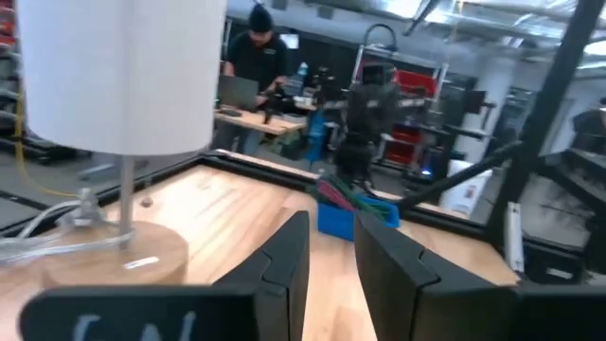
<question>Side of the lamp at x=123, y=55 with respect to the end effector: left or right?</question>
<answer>Relative to the gripper, the lamp at x=123, y=55 is on the left.</answer>
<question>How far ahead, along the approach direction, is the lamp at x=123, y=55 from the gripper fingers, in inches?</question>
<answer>Moving straight along its axis, the tool tip reaches the level of the lamp at x=123, y=55 after 5.6 inches.</answer>
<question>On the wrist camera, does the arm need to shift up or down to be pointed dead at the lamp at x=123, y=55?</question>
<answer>As shown by the wrist cam, the gripper reaches the lamp at x=123, y=55 in aim by moving up.</answer>
